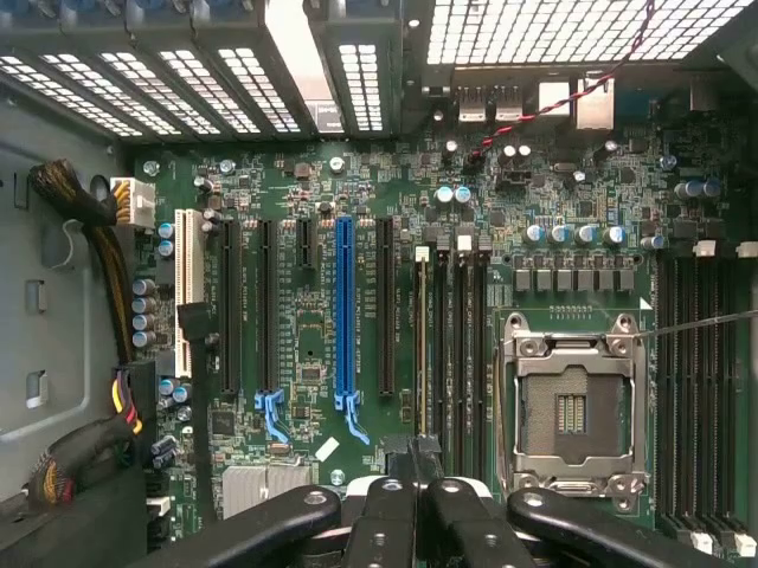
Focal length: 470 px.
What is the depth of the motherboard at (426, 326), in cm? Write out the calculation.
Real span ≈ 31.8 cm
Endpoints: (135, 327), (744, 326)
Apparent span = √((744 − 135)² + (327 − 326)²) = 609 px
Depth = focal length × real span ÷ apparent span = 470 × 31.8 ÷ 609 = 24.5 cm
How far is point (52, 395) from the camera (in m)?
0.204
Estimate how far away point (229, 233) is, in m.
0.241
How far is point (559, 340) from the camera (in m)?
0.238
